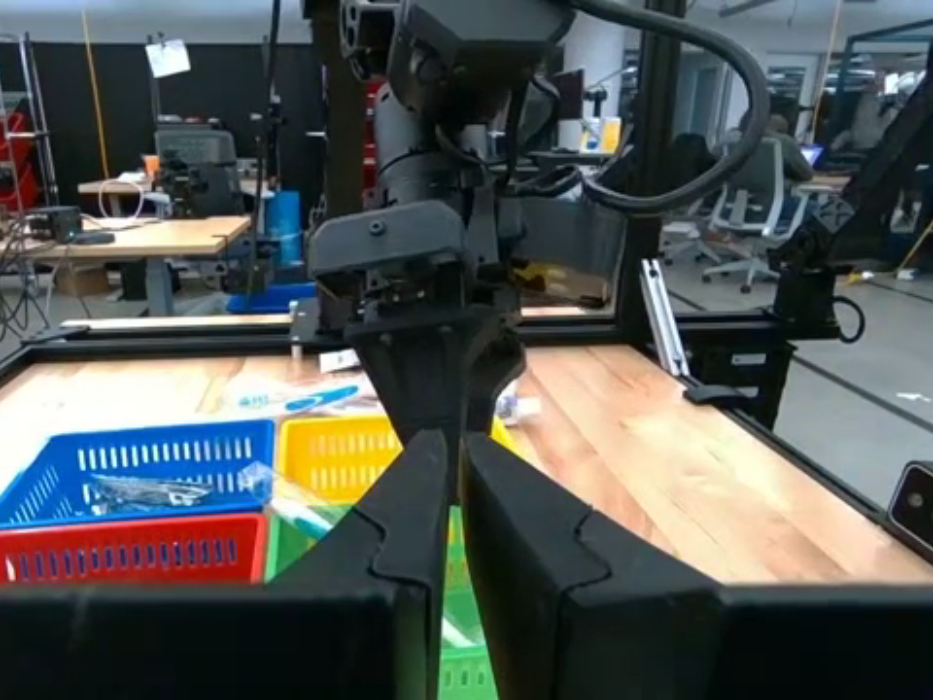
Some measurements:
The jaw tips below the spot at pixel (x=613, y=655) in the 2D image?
no
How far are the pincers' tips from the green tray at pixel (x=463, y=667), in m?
0.176 m
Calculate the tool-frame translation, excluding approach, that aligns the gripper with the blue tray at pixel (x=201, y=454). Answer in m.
left by 0.144 m, down by 0.151 m
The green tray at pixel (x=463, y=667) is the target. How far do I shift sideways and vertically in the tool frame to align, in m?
right by 0.016 m, down by 0.146 m
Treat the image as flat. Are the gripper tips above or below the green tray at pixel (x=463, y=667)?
above
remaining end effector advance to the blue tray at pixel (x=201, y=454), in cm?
28.1 cm
